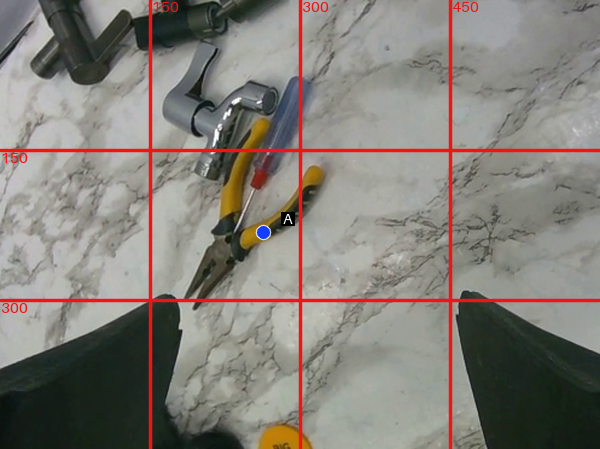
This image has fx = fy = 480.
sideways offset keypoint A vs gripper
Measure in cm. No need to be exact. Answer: Left: 5 cm.
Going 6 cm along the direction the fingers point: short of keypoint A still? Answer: Yes.
